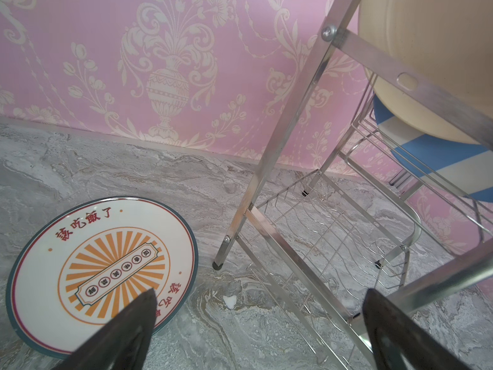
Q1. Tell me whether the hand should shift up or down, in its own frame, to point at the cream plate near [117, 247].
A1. down

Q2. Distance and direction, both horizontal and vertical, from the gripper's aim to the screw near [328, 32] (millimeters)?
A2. 49 millimeters right; 107 millimeters up

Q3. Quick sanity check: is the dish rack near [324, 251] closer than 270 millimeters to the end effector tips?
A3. no

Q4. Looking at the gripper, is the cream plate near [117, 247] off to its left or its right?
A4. left

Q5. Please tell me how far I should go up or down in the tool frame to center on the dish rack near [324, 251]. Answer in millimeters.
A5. 252 millimeters down

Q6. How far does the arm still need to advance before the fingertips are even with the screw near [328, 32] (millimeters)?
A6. 116 millimeters

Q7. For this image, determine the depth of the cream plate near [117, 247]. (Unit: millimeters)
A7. 304 millimeters

